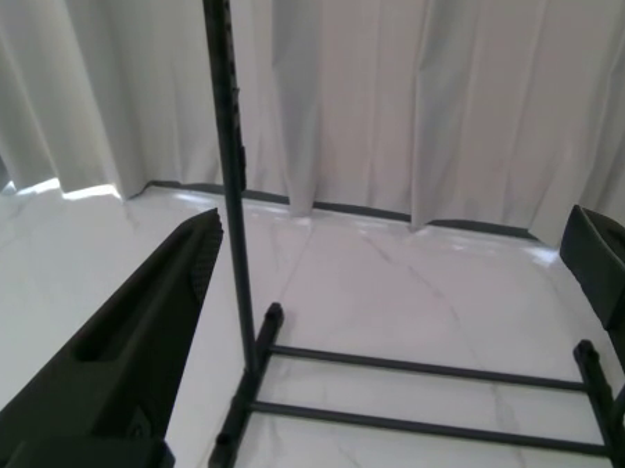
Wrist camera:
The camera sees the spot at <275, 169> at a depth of 1.46 metres.
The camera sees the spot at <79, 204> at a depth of 1.50 metres.
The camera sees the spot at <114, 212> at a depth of 1.46 metres.
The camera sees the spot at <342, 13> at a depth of 1.20 metres.
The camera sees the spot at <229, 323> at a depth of 1.08 metres.
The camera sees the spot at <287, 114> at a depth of 1.33 metres.
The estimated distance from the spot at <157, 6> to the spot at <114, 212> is 0.62 metres.
